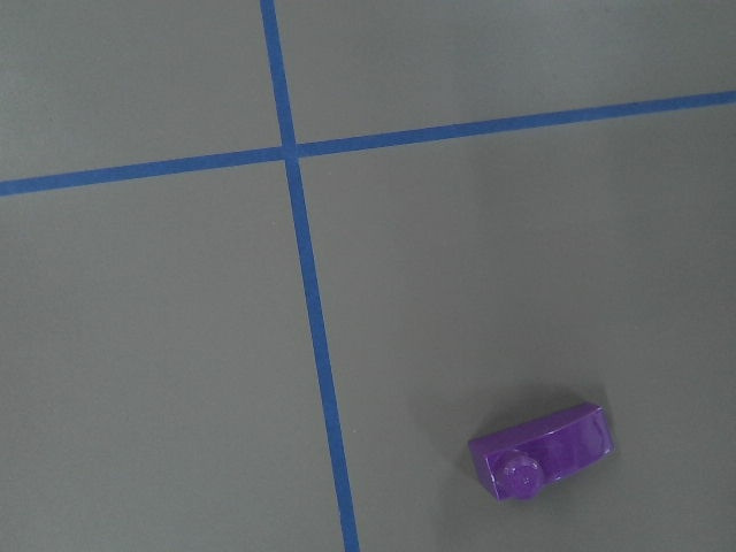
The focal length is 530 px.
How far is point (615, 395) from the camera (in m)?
0.39
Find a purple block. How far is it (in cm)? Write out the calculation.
Pixel: (520, 459)
Edges: (478, 476), (609, 433)
Size in the image = sqrt((609 - 478)^2 + (476 - 433)^2) = 138 px
True size ≈ 9.3 cm
Depth = focal length * true size / size in the image = 530 * 9.3 / 138 = 35.7 cm
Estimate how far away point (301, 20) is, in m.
0.39
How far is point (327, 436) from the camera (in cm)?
36.9
